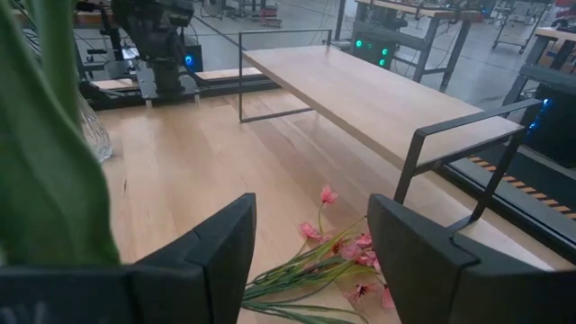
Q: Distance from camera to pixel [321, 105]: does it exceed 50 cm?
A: no
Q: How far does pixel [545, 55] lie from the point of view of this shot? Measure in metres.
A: 2.565 m
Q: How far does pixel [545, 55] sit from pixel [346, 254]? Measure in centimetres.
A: 332.9 cm
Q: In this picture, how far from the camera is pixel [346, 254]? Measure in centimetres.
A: 31.2 cm
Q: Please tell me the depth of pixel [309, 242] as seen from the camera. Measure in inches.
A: 14.4 in
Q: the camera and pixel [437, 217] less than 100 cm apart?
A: yes
